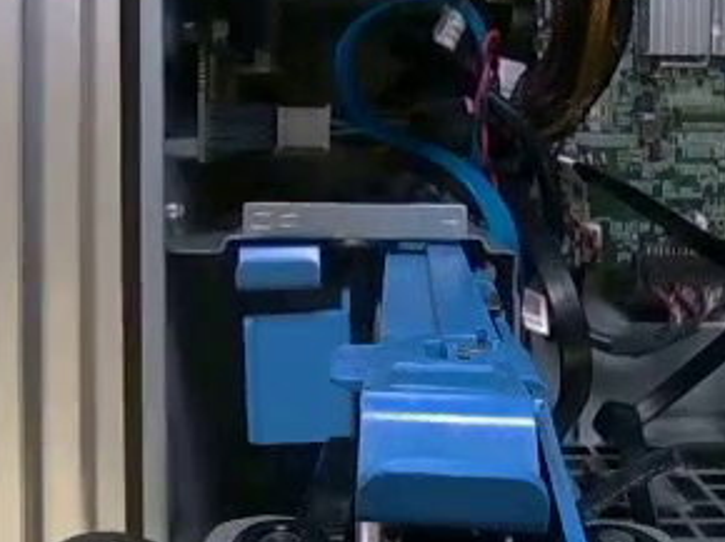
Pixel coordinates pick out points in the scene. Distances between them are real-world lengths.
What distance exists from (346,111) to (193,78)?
0.192 ft

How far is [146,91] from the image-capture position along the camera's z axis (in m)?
0.176

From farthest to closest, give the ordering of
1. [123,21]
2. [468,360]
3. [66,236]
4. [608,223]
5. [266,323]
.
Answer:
[66,236] → [608,223] → [266,323] → [123,21] → [468,360]

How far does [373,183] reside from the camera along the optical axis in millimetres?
247

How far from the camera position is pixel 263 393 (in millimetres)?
198

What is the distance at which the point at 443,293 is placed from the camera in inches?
6.86

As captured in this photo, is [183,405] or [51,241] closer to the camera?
[183,405]

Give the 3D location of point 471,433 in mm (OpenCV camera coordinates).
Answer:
(12, 18, 110)

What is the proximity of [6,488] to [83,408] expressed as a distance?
4.1cm

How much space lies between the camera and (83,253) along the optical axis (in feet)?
1.156

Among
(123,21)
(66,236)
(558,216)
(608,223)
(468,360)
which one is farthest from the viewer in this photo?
(66,236)

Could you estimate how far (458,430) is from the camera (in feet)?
0.363

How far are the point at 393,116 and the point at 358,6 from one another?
0.030 metres

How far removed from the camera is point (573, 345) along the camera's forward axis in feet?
0.755

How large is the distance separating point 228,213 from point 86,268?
158 mm

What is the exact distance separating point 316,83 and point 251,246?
0.252 ft

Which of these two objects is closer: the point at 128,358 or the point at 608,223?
the point at 128,358

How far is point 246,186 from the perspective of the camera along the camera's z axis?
22.7 centimetres

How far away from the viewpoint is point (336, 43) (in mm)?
258

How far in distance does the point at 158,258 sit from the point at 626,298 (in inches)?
7.76

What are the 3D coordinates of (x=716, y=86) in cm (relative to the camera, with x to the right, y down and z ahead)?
(11.7, -6.1, 32.2)

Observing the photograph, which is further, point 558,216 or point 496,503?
point 558,216

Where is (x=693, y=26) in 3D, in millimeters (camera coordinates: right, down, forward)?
(107, -79, 312)
